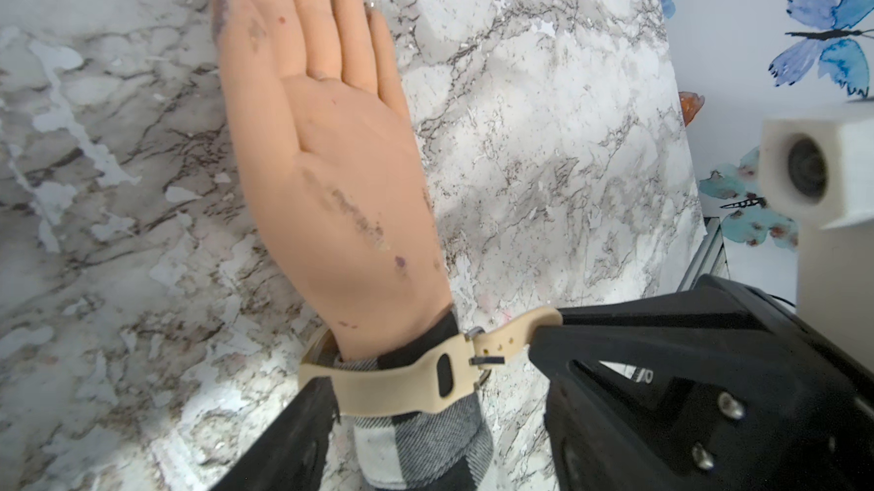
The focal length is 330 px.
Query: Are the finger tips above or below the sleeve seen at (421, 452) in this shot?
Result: In the shot, the finger tips are above the sleeve seen at (421, 452).
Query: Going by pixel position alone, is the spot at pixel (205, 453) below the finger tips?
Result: Yes.
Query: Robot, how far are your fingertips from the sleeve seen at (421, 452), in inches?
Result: About 1.5 in straight-line.
